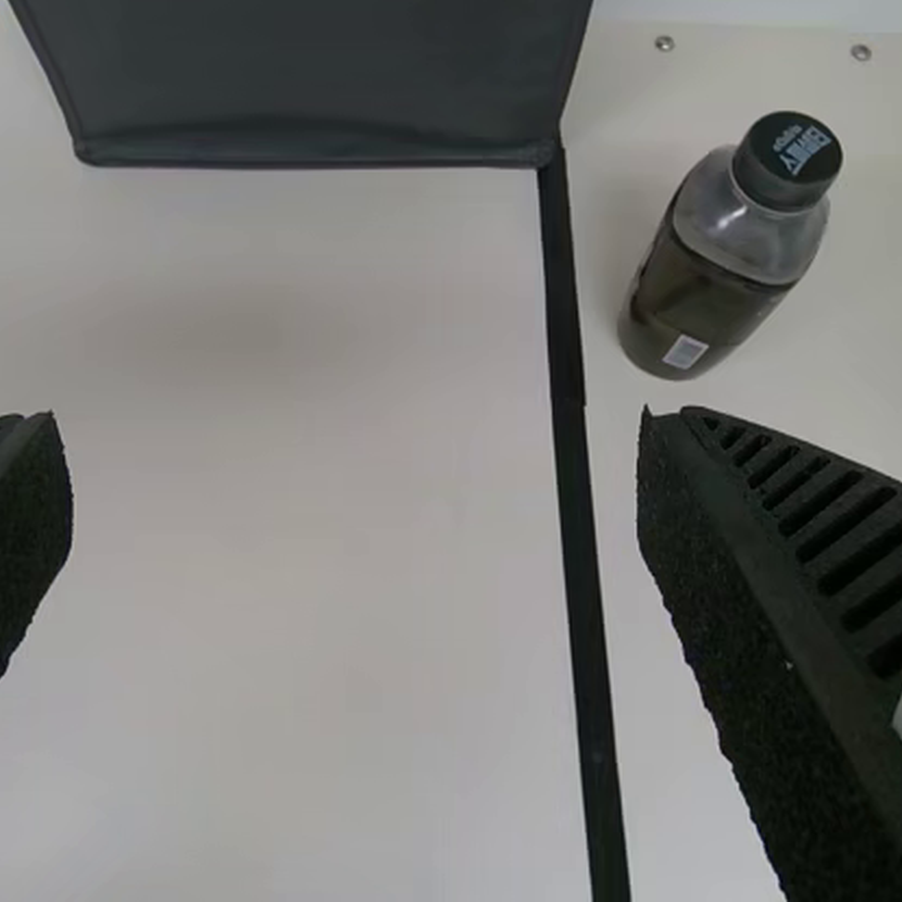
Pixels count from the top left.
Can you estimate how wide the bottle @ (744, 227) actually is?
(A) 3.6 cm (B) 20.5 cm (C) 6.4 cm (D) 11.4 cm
(C)
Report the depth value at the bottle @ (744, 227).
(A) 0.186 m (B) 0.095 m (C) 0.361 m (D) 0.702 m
(C)
